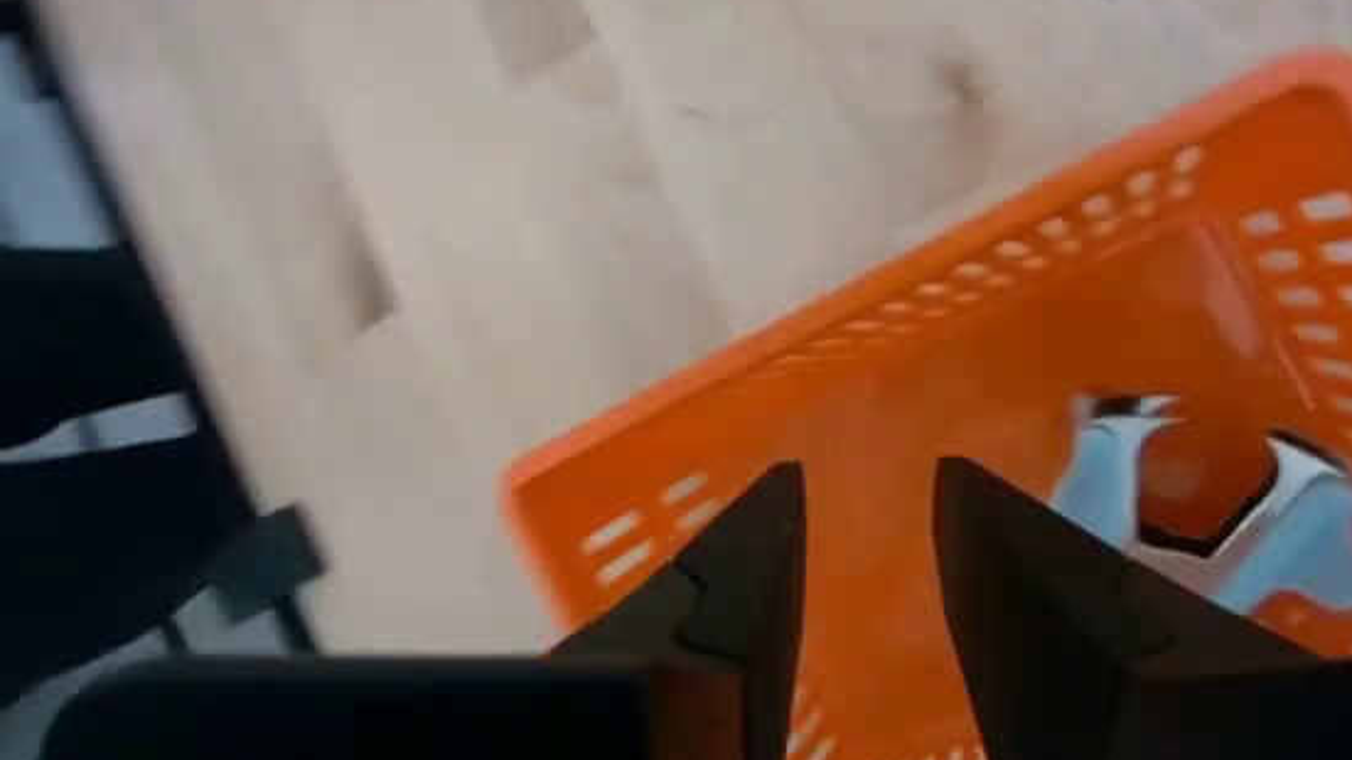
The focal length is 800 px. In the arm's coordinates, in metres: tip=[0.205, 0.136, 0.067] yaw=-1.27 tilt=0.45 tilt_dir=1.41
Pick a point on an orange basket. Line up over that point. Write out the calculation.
Orange basket: at (1033, 375)
Going straight down, the gripper lands at: (968, 386)
Gap right in the picture ≈ 0.014 m
Gap up in the picture ≈ 0.003 m
Picture right, in the arm's axes = (cos(yaw), sin(yaw)) = (cos(-1.27), sin(-1.27)) = (0.296, -0.955)
Picture up, in the arm's axes = (-sin(yaw), cos(yaw)) = (0.955, 0.296)
Move = gap right × picture right + gap up × picture up = 0.014 × (0.296, -0.955) + 0.003 × (0.955, 0.296) = (0.007, -0.012) m
Goal = tip + move = (0.205, 0.136) + (0.007, -0.012) = (0.212, 0.124) m
Distance to move = √(0.007² + (-0.012)²) = 0.014 m
Lined up before moving (within 0.02 m)? 0.014 < 0.02, so yes
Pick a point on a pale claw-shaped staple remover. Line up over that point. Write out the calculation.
Pale claw-shaped staple remover: at (1301, 549)
Going straight down, the gripper lands at: (968, 386)
Gap right in the picture ≈ 0.063 m
Gap up in the picture ≈ -0.021 m
Picture right, in the arm's axes = (cos(yaw), sin(yaw)) = (cos(-1.27), sin(-1.27)) = (0.296, -0.955)
Picture up, in the arm's axes = (-sin(yaw), cos(yaw)) = (0.955, 0.296)
Move = gap right × picture right + gap up × picture up = 0.063 × (0.296, -0.955) + (-0.021) × (0.955, 0.296) = (-0.001, -0.066) m
Goal = tip + move = (0.205, 0.136) + (-0.001, -0.066) = (0.204, 0.070) m
Distance to move = √((-0.001)² + (-0.066)²) = 0.066 m
Lined up before moving (within 0.02 m)? 0.066 ≥ 0.02, so no
